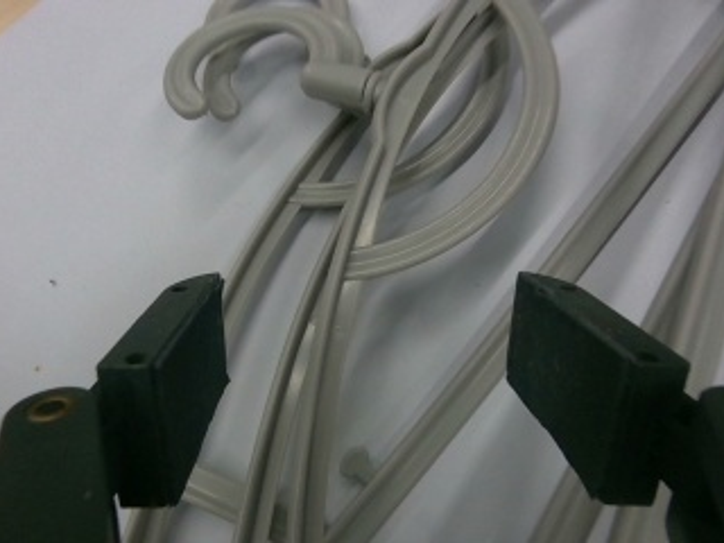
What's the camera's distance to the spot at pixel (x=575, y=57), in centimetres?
The camera is separated from the spot at pixel (x=575, y=57) by 21 cm.
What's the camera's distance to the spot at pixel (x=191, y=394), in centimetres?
The camera is separated from the spot at pixel (x=191, y=394) by 8 cm.
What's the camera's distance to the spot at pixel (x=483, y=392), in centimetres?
The camera is separated from the spot at pixel (x=483, y=392) by 16 cm.
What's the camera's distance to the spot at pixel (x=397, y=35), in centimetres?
The camera is separated from the spot at pixel (x=397, y=35) by 22 cm.
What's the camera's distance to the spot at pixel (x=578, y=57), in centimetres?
The camera is separated from the spot at pixel (x=578, y=57) by 21 cm.
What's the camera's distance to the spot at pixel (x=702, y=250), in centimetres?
The camera is separated from the spot at pixel (x=702, y=250) by 17 cm.
